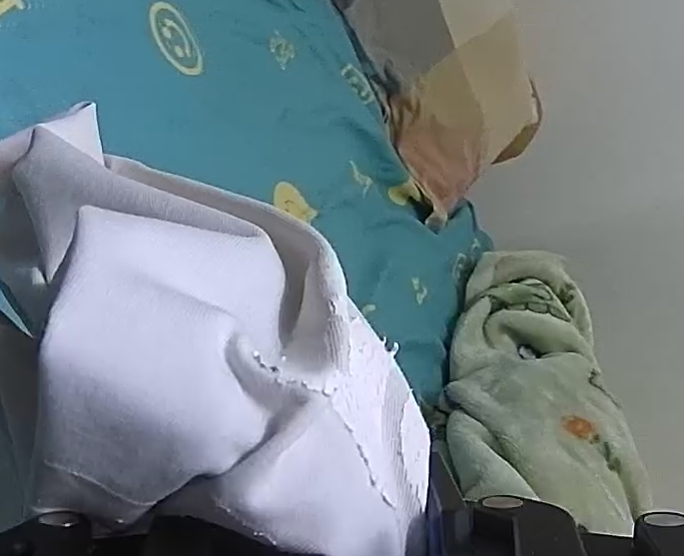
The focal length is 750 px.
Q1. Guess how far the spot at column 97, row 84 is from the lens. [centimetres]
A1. 51.2 centimetres

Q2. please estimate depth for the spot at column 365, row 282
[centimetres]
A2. 87.8 centimetres

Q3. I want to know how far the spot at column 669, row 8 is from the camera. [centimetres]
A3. 135.5 centimetres

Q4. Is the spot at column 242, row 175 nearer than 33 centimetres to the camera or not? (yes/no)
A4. no

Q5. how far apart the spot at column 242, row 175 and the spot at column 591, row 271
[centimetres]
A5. 107.5 centimetres

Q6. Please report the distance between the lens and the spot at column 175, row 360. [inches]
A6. 3.9 inches

